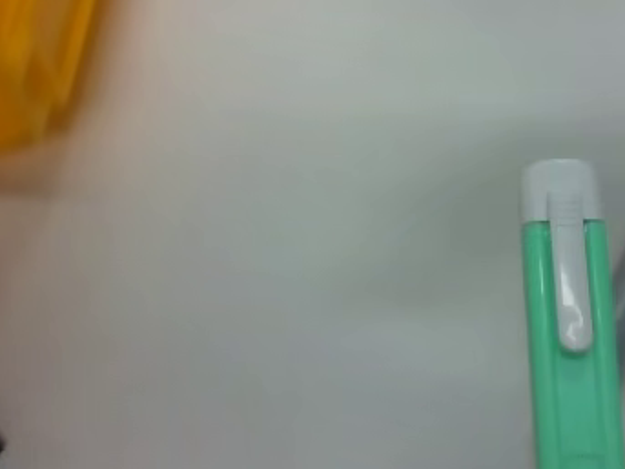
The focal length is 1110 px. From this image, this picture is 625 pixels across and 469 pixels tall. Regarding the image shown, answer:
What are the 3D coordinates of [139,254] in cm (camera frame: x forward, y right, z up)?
(33.4, -5.2, -0.6)

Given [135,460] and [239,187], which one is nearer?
[135,460]

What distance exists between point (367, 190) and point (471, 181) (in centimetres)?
3.2

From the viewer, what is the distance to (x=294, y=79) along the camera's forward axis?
1.197ft

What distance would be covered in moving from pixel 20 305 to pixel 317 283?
0.288 ft

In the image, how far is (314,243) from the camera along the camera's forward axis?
1.081 feet

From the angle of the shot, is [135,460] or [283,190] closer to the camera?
[135,460]

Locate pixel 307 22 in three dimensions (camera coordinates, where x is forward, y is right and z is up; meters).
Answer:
(0.378, -0.002, 0.072)

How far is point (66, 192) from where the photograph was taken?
1.148 ft

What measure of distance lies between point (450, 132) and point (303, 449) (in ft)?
0.370

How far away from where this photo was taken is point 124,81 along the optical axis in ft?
1.222

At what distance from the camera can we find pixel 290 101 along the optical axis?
36.0 centimetres

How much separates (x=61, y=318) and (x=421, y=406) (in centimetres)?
10.8

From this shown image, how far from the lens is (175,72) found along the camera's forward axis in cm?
37.2

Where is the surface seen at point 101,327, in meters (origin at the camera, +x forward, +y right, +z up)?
(0.322, -0.061, -0.027)

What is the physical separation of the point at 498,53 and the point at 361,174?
64 mm

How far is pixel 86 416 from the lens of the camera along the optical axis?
307 millimetres

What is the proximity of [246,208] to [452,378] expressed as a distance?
0.084m

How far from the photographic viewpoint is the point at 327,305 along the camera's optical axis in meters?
0.317

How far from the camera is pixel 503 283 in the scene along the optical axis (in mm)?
315

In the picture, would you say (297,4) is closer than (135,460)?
No
